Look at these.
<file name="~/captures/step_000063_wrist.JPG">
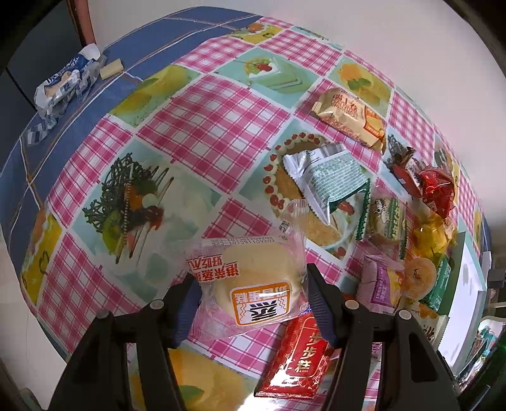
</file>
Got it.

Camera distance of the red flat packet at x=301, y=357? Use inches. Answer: The depth at the red flat packet at x=301, y=357 is 5.0 in.
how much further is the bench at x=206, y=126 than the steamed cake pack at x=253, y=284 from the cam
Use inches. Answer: Taking the steamed cake pack at x=253, y=284 as the reference, the bench at x=206, y=126 is farther away by 3.1 in.
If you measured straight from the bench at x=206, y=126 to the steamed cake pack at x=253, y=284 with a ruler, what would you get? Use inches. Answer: Measured point to point, the bench at x=206, y=126 and the steamed cake pack at x=253, y=284 are 6.1 in apart.
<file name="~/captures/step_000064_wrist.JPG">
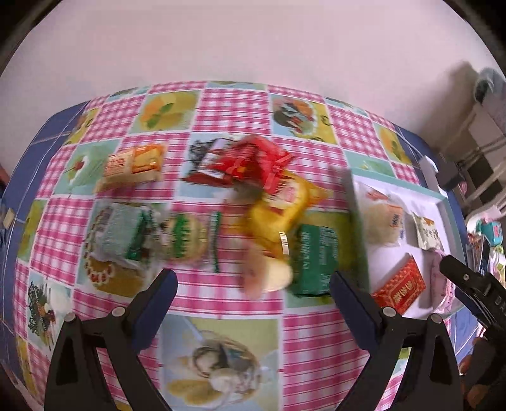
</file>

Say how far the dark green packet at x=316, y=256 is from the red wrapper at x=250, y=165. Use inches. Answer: Going straight from the dark green packet at x=316, y=256 to the red wrapper at x=250, y=165 covers 4.5 in.
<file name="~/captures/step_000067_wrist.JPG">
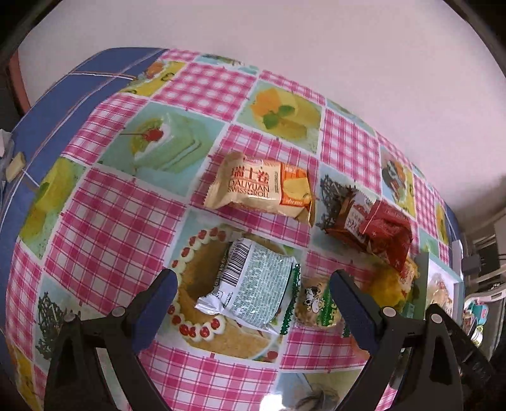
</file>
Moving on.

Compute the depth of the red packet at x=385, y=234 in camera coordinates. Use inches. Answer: Looking through the camera, the red packet at x=385, y=234 is about 6.6 in away.
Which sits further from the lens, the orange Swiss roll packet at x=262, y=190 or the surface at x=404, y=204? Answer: Between the surface at x=404, y=204 and the orange Swiss roll packet at x=262, y=190, the object deeper in the scene is the surface at x=404, y=204.
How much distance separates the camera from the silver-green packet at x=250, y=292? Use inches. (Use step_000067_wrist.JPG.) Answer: The depth at the silver-green packet at x=250, y=292 is 5.2 in.
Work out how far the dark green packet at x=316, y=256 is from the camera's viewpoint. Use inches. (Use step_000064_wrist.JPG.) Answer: The dark green packet at x=316, y=256 appears at a camera distance of 7.0 in.
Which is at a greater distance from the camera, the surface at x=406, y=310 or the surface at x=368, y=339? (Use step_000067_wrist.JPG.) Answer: Comparing the surface at x=368, y=339 and the surface at x=406, y=310, the more distant object is the surface at x=406, y=310.
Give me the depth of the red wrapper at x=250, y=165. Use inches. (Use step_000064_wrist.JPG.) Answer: Looking through the camera, the red wrapper at x=250, y=165 is about 7.7 in away.
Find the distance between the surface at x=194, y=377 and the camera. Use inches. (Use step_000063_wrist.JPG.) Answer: Looking through the camera, the surface at x=194, y=377 is about 4.7 in away.
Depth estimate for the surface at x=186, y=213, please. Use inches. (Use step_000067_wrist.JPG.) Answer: The depth at the surface at x=186, y=213 is 6.6 in.
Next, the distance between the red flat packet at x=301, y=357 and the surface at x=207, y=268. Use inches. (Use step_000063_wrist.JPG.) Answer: Straight-line distance, the red flat packet at x=301, y=357 to the surface at x=207, y=268: 4.5 in.
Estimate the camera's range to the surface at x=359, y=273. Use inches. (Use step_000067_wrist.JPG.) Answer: The surface at x=359, y=273 sits 7.7 in from the camera.
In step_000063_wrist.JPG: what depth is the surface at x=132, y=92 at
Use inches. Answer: The surface at x=132, y=92 appears at a camera distance of 7.0 in.
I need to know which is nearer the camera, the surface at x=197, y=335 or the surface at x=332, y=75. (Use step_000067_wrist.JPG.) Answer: Comparing how far the surface at x=197, y=335 and the surface at x=332, y=75 are from the camera, the nearer is the surface at x=197, y=335.
